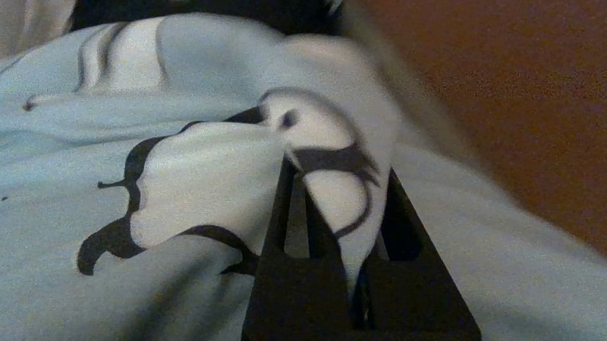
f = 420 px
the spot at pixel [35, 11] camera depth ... 72.3 cm
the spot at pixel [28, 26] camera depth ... 69.8 cm
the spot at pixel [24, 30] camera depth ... 68.2 cm
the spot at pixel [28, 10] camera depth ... 70.6 cm
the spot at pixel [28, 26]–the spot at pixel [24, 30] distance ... 2.0 cm
